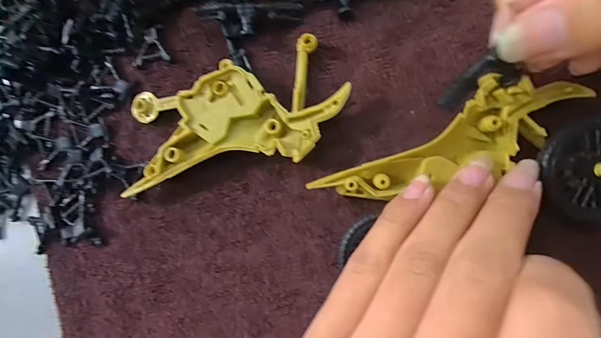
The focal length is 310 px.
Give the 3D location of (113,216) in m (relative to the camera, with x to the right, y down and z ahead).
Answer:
(-0.092, 0.023, 0.150)

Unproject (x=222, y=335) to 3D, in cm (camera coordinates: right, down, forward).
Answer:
(-3.5, 7.5, 13.9)

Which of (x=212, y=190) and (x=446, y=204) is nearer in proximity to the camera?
(x=446, y=204)

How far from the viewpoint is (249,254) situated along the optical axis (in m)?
0.141

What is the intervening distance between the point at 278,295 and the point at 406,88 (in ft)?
0.357

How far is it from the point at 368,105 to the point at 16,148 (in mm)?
175

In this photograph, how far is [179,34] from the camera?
15.2cm

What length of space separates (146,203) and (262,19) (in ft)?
0.338

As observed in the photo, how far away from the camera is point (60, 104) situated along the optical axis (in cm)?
15.4

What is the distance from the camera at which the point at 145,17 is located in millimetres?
149

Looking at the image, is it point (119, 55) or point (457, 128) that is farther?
point (119, 55)

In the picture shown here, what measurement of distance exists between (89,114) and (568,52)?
0.195 meters

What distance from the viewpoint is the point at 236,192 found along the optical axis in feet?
0.471

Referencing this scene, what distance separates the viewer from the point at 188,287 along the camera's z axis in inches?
5.60

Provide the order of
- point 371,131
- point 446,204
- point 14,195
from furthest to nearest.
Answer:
1. point 14,195
2. point 371,131
3. point 446,204

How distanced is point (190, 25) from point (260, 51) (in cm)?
3.9

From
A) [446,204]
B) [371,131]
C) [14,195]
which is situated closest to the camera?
[446,204]

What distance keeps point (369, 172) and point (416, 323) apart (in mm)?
58

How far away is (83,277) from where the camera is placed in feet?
0.487

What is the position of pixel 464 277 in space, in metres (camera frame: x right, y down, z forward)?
(0.046, 0.030, 0.085)

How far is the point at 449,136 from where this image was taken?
12.2 centimetres

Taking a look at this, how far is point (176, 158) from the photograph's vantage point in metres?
0.138

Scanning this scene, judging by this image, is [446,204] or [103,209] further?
[103,209]
